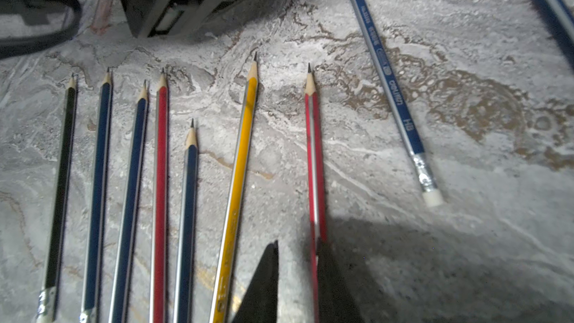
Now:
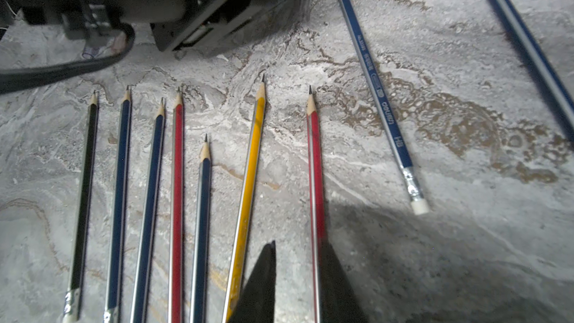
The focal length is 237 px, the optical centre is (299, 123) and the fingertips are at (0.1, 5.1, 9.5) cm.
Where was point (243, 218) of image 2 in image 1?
[232, 211]
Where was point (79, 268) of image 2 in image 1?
[55, 264]
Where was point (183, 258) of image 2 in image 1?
[167, 254]
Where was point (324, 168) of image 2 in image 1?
[323, 156]
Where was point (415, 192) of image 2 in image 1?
[427, 182]
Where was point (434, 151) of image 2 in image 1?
[448, 135]
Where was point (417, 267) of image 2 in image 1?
[428, 266]
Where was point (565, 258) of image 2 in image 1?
out of view
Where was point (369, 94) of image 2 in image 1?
[374, 72]
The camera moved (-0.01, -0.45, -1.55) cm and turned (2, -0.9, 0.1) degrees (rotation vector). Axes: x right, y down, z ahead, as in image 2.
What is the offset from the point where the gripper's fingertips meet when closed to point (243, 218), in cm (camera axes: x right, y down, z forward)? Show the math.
Same point in image 1: (232, 211)
Lens distortion: small
With the camera's turn undone = (232, 211) rotated by (-2, 0.9, -0.1) degrees = (235, 220)
Parallax in x = 235 − 243 = -8 px, too small to triangulate
Depth by eye ≈ 13.8 cm
Right of the camera ≈ -3.3 cm
Down from the camera ≈ 5.2 cm
From the fingertips = (right, down, depth) − fingertips = (-3.3, 5.2, 13.8) − (0.1, 5.1, 9.5) = (-3.4, 0.1, 4.3) cm
Between the fingers? no
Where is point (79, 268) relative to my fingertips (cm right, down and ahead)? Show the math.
Same point in image 1: (55, 264)
Lens distortion: small
With the camera's turn undone = (55, 264) rotated by (-2, 0.9, -0.1) degrees = (58, 273)
Parallax in x = 58 − 79 = -21 px
Pixels from centre = 58 − 299 = -241 px
Depth = (focal length × move right − pixels from centre × move ahead) ÷ parallax = (237 × (-0.01) − (-241) × (-1.55)) ÷ (-21) = (-2.37 − 373.55) ÷ (-21) = -375.92 ÷ (-21) = 17.9 cm
Right of the camera ≈ -16.6 cm
Down from the camera ≈ 10.3 cm
From the fingertips = (right, down, depth) − fingertips = (-16.6, 10.3, 17.9) − (0.1, 5.1, 9.5) = (-16.7, 5.2, 8.4) cm
Between the fingers? no
